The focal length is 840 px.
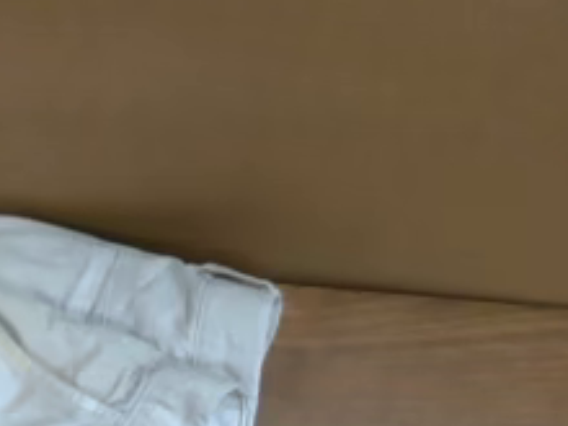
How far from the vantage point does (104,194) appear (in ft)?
1.606

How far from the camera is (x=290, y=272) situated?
22.26 inches

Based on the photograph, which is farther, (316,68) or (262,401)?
(262,401)

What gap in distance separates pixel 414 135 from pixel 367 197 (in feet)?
0.205

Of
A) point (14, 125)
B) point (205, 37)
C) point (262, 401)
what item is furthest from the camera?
point (262, 401)

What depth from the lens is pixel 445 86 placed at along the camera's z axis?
39.1cm

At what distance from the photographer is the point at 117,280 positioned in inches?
18.75

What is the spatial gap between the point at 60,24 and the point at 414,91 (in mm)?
161

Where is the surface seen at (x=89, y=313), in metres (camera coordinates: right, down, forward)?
(-0.110, 0.056, 0.460)

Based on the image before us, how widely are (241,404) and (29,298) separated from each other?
134 millimetres

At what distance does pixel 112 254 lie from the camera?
490mm

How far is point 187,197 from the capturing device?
488 mm

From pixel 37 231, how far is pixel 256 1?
220 millimetres

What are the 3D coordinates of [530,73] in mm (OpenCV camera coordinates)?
(105, -59, 383)

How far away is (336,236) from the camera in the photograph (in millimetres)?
519

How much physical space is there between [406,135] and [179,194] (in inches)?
5.38

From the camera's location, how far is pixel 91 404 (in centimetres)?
42.2

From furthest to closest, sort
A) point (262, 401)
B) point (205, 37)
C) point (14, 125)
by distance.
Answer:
point (262, 401), point (14, 125), point (205, 37)

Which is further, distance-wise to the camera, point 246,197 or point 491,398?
point 491,398

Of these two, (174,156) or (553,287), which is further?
(553,287)

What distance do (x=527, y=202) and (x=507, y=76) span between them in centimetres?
10.9

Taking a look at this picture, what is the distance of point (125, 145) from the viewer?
1.456 ft

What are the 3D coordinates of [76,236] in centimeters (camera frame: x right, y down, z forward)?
(-12.6, 1.4, 50.0)
